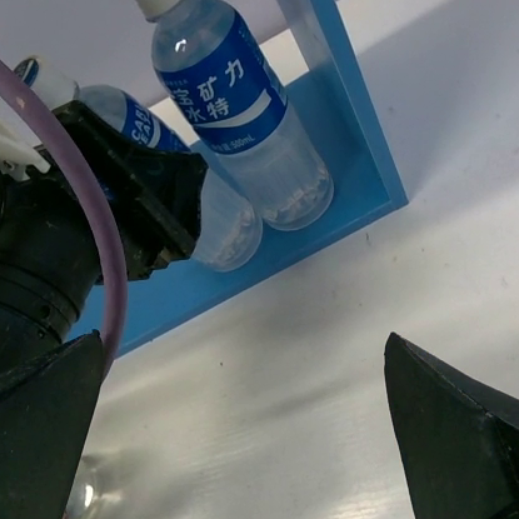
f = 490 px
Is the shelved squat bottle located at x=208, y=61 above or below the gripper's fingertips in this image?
above

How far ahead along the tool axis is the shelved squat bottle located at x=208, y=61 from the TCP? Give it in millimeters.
191 mm

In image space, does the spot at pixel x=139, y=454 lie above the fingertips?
no

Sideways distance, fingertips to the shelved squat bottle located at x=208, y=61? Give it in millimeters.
25 mm left

